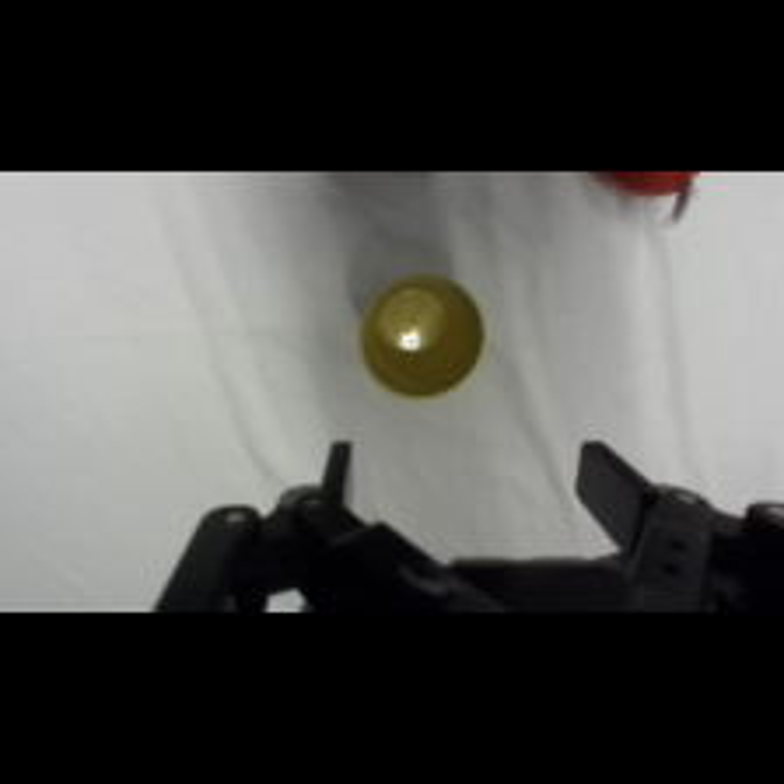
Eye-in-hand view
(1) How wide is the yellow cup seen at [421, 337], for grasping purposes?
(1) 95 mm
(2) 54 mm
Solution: (1)
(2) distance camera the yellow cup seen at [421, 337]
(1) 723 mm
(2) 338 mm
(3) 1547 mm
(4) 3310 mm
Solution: (2)
